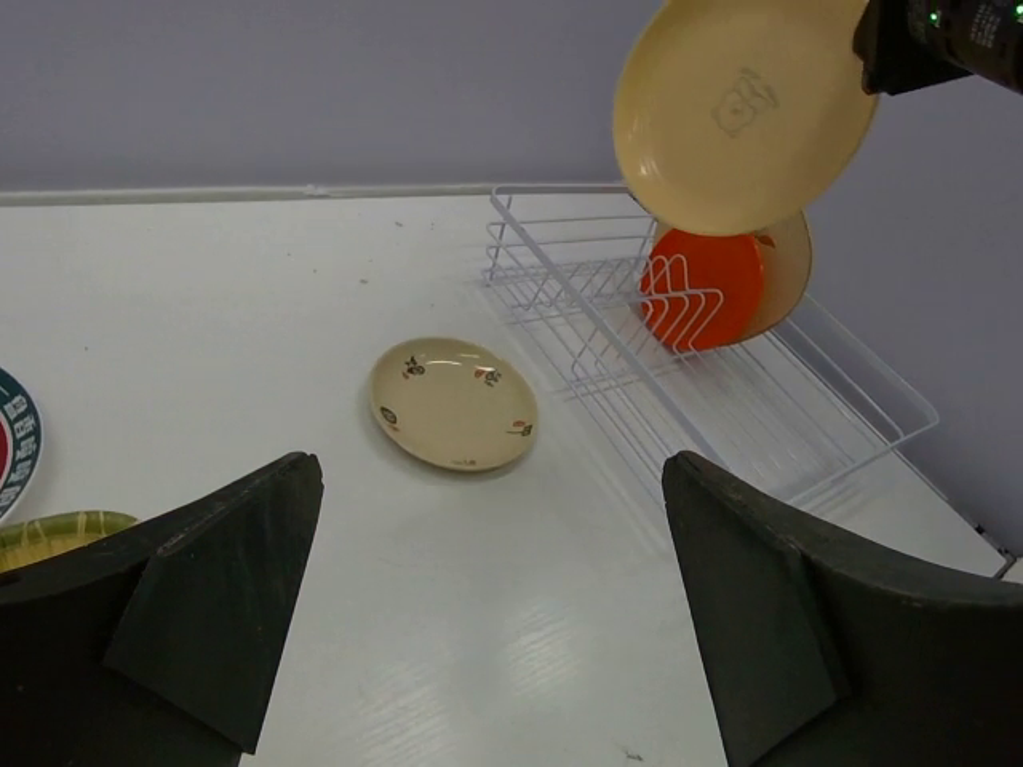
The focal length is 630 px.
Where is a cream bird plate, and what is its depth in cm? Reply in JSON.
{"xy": [449, 400], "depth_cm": 55.3}
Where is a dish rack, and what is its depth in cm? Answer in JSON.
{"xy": [796, 406], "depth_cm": 73.4}
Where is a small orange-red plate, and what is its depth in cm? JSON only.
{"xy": [700, 280], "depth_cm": 68.9}
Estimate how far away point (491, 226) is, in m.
0.774
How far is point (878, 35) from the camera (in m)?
0.329
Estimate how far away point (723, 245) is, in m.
0.669
